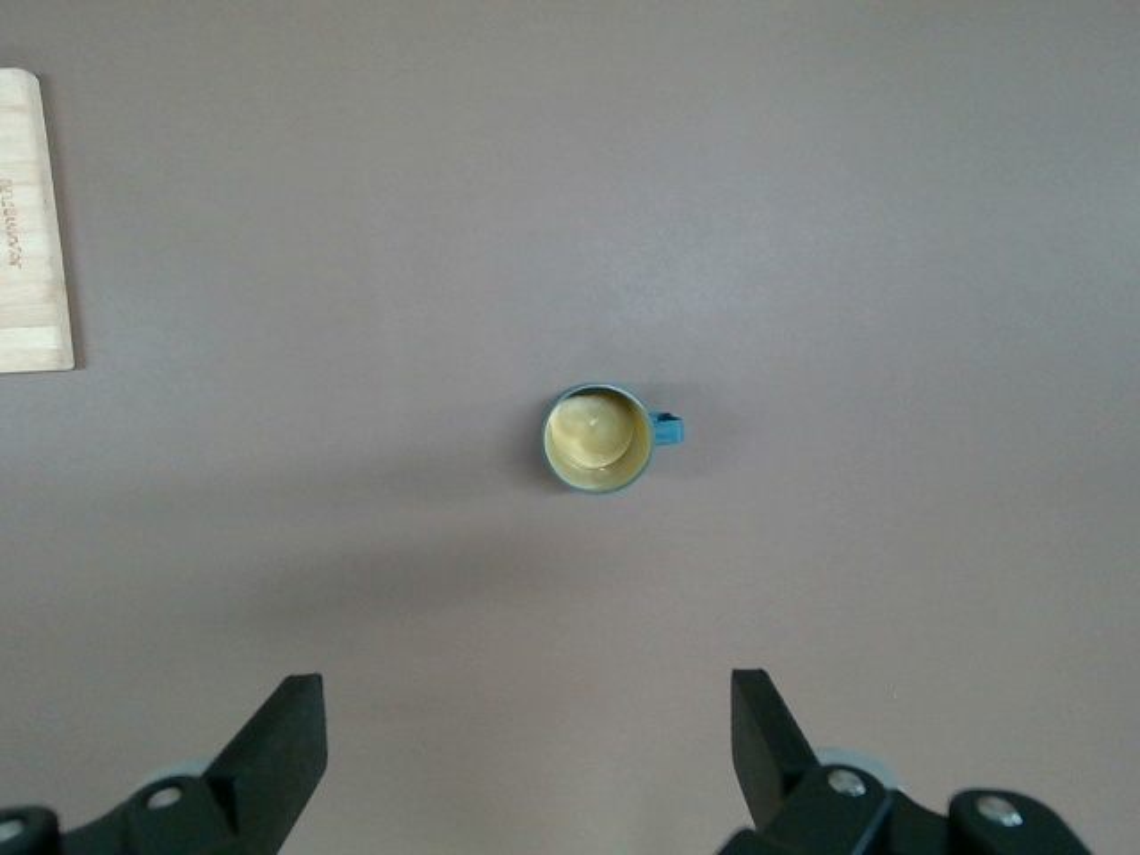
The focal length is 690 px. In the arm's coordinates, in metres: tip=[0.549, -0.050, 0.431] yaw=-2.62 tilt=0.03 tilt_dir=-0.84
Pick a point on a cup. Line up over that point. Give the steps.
Cup: at (602, 435)
Spot straight below the gripper: (559, 456)
Error right in the image ≈ 0.038 m
Error up in the image ≈ 0.015 m
Image right, in the arm's axes = (cos(yaw), sin(yaw)) = (cos(-2.62), sin(-2.62)) = (-0.867, -0.498)
Image up, in the arm's axes = (-sin(yaw), cos(yaw)) = (0.498, -0.867)
Move = error right × image right + error up × image up = 0.038 × (-0.867, -0.498) + 0.015 × (0.498, -0.867) = (-0.025, -0.032) m
Goal = tip + move = (0.549, -0.050) + (-0.025, -0.032) = (0.524, -0.082) m
Distance to move = √((-0.025)² + (-0.032)²) = 0.041 m
Lined up already (within 0.02 m)? 0.041 ≥ 0.02, so no
